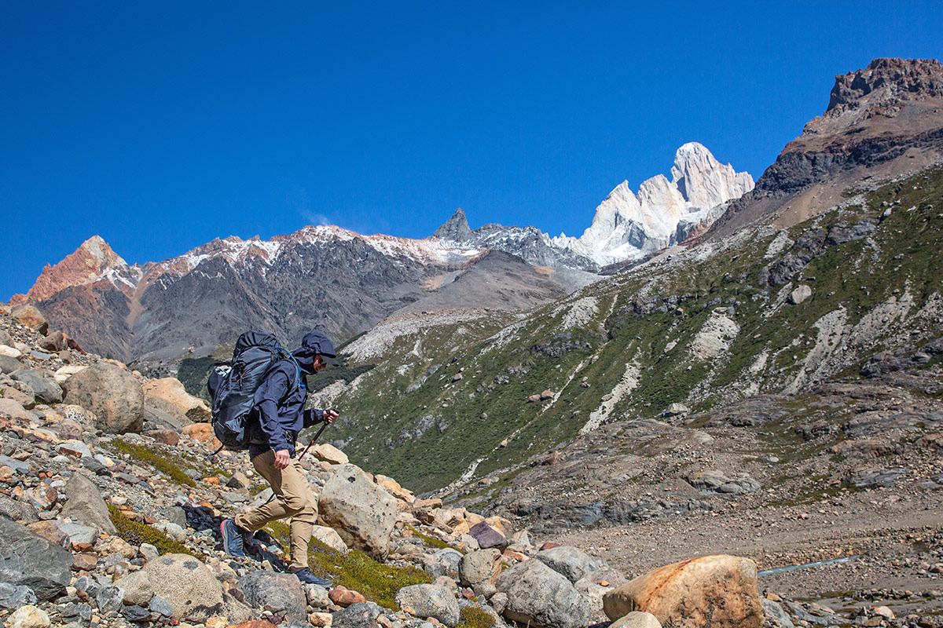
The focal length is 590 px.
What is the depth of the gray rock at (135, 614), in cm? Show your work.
Opposite edges: (120, 611), (150, 616)
Actual size ≈ 39.2 cm
Size in the image = √((150 - 120)² + (616 - 611)²) = 30 px
Depth = focal length × actual size / size in the image = 590 × 39.2 / 30 = 770.9 cm
